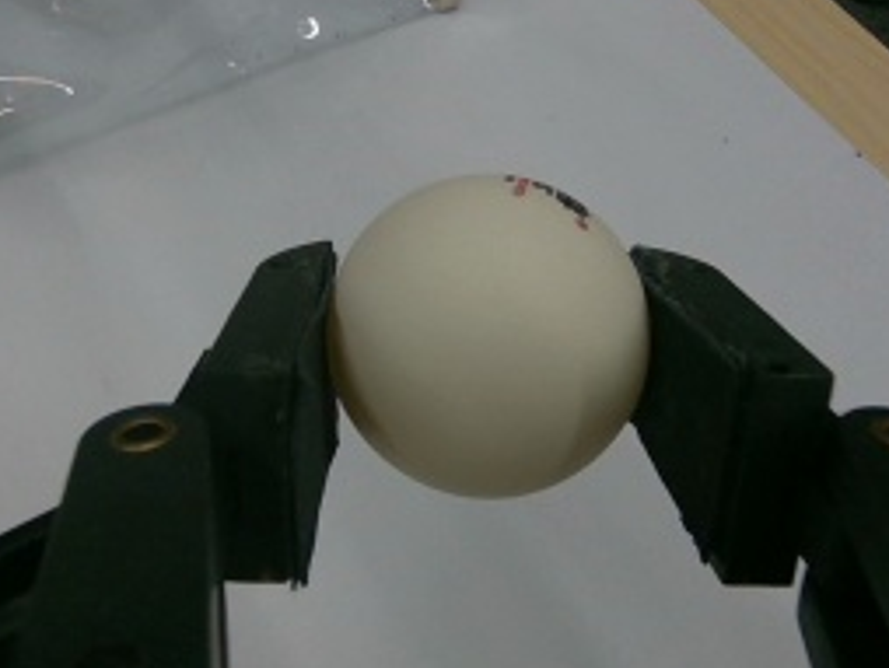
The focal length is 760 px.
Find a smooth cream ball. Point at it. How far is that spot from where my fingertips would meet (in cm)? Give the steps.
Where the fingertips would meet: at (479, 306), depth ~ 11.2 cm
Smooth cream ball: at (488, 306), depth ~ 7.8 cm
Ahead = object depth - fingertip depth = 7.8 - 11.2 = -3.4 cm
Right of the fingertips ~ -0.2 cm
Down from the fingertips ~ -0.2 cm
Distance = sqrt(ahead**2 + right**2 + down**2) = sqrt((-3.4)**2 + (-0.2)**2 + (-0.2)**2) = 3.4 cm
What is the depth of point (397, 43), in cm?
30.8
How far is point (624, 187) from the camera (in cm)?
28.8
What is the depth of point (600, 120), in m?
0.303
